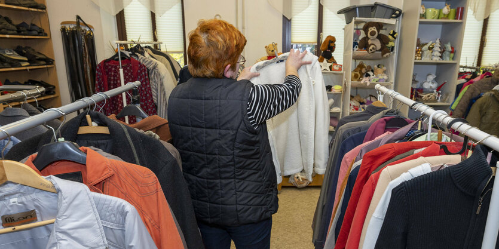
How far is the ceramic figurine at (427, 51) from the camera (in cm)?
339.3
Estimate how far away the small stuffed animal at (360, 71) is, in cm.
349.0
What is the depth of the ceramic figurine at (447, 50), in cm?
332.6
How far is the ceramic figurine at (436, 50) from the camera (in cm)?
335.4
